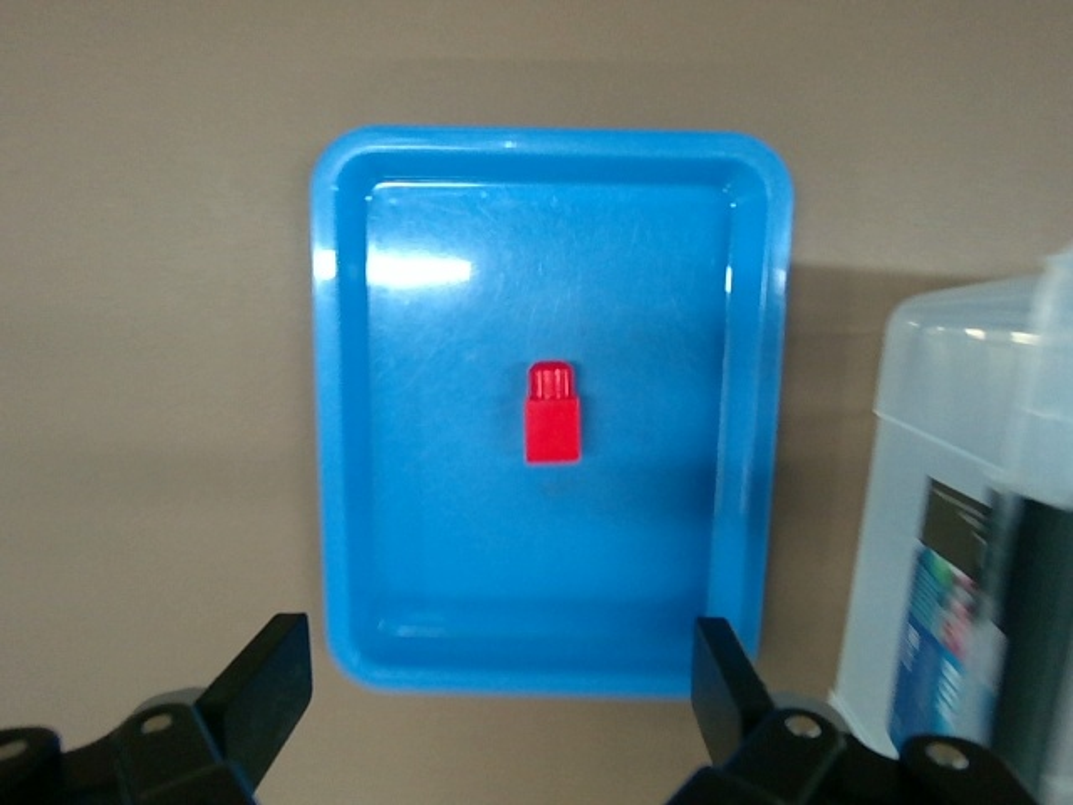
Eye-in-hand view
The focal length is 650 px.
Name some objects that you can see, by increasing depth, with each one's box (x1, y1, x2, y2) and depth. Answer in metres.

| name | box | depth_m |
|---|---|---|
| clear plastic container | [832, 277, 1073, 803] | 0.315 |
| red plastic cap | [525, 361, 580, 463] | 0.370 |
| blue plastic tray | [312, 127, 791, 696] | 0.386 |

